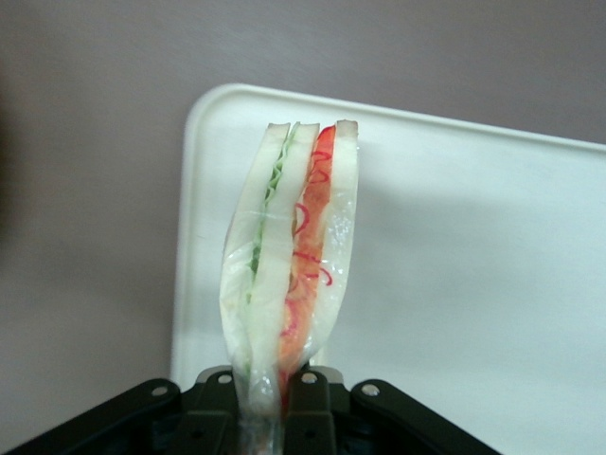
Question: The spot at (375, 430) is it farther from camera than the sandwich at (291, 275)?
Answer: Nope

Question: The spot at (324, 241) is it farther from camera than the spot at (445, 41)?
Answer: Nope

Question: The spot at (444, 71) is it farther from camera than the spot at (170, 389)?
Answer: Yep

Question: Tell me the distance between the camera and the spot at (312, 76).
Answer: 9.0 in

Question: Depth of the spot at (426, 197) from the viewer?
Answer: 9.7 in

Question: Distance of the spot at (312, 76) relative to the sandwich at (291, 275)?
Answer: 6.1 in

